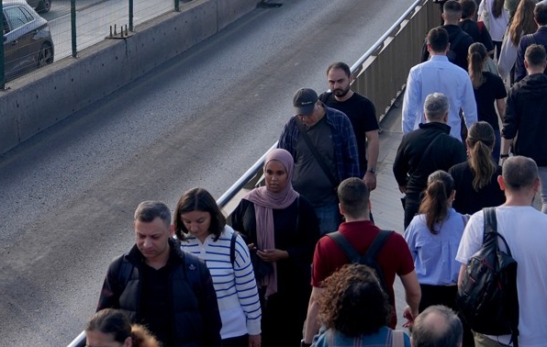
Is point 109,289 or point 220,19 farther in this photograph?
point 220,19

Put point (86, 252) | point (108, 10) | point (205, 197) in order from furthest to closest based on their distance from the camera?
point (108, 10)
point (86, 252)
point (205, 197)

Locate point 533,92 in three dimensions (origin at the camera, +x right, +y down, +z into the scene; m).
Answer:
(1.94, -0.61, 9.40)

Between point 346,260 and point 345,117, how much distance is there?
7.97 ft

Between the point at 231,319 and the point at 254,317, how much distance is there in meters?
0.13

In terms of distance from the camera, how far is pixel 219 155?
51.9ft

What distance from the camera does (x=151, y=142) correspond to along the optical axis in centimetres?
1660

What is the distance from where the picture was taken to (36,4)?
90.2ft

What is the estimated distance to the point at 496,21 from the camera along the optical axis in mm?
14342

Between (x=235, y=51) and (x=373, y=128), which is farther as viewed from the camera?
(x=235, y=51)

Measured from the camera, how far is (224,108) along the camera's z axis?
1837 centimetres

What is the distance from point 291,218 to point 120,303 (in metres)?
1.56

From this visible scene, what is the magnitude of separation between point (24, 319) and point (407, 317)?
474 cm

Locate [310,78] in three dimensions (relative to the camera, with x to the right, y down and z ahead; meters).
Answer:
(0.59, -1.51, 20.11)

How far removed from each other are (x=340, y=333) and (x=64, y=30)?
14.4 metres

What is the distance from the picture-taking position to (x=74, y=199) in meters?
14.2

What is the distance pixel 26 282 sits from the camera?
11.7 m

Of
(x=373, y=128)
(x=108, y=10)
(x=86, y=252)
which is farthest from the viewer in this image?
(x=108, y=10)

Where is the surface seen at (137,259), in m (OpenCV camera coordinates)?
(-0.66, 0.42, 6.17)

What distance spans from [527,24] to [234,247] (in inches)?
226

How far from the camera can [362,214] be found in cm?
671

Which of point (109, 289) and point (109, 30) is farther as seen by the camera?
point (109, 30)

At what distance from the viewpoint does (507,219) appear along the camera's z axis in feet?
21.0
